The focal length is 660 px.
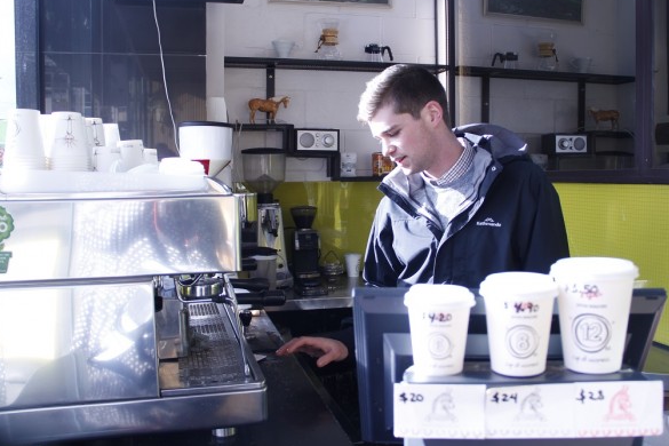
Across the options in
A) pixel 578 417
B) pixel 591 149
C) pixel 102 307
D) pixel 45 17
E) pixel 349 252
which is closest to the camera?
pixel 578 417

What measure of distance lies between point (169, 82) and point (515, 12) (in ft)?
7.38

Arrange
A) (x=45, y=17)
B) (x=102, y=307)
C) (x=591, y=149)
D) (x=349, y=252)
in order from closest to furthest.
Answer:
(x=102, y=307), (x=45, y=17), (x=591, y=149), (x=349, y=252)

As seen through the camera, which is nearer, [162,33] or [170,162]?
[170,162]

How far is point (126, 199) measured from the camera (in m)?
1.21

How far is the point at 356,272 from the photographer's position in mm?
4018

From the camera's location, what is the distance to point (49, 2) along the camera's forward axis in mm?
2964

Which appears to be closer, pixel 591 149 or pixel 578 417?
pixel 578 417

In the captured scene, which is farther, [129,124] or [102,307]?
[129,124]

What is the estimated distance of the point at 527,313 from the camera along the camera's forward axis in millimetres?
745

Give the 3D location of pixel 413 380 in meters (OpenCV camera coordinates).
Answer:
(0.09, 0.18, 0.77)

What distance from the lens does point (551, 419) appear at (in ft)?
2.50

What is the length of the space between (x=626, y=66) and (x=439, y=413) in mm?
3655

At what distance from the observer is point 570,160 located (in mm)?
3650

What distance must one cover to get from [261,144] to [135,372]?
9.40ft

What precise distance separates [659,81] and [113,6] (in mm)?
2365

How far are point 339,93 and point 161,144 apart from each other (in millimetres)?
1388

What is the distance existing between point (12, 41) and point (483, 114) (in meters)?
2.66

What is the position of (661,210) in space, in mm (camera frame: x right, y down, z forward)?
(1173, -43, 2334)

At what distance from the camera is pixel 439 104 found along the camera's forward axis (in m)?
1.98

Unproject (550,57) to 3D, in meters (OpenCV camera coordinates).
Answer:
(1.34, -1.02, 4.04)

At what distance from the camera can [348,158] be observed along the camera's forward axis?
13.3 ft

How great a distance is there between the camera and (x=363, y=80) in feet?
13.7
